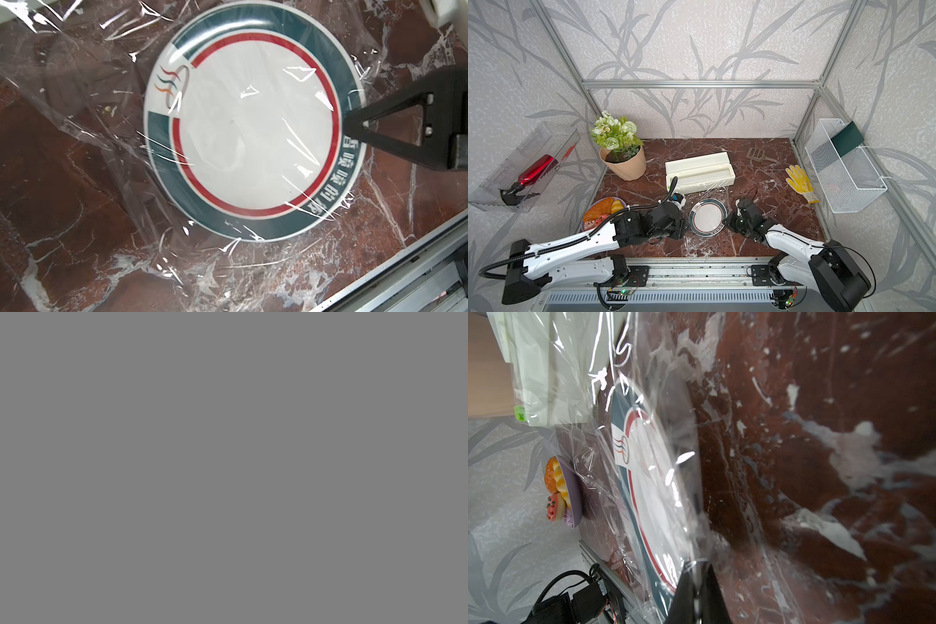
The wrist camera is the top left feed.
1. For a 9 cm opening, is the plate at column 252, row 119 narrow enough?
no
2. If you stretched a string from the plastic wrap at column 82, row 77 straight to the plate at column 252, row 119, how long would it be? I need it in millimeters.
The plastic wrap at column 82, row 77 and the plate at column 252, row 119 are 133 mm apart.
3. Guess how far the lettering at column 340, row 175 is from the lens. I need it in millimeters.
From the viewpoint of this photo, the lettering at column 340, row 175 is 246 mm away.
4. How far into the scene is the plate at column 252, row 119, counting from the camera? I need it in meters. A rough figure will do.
The range from the camera to the plate at column 252, row 119 is 0.24 m.
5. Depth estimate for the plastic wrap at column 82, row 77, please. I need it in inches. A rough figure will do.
The distance from the camera to the plastic wrap at column 82, row 77 is 8 in.
